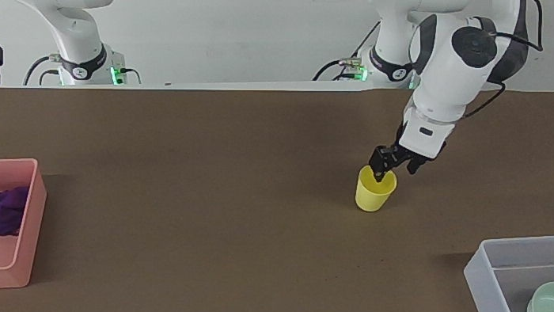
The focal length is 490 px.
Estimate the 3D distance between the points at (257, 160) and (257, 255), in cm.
24.1
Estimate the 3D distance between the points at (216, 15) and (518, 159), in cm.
111.8
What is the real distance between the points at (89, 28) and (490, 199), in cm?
101.9
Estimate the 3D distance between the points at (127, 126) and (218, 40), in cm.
83.1
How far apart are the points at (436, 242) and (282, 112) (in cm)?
46.7
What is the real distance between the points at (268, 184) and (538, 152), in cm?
64.7
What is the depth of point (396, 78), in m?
1.30
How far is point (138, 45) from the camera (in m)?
1.87
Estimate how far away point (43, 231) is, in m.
0.99
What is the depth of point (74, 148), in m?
1.13
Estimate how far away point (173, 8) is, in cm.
174.8
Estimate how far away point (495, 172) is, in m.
1.10
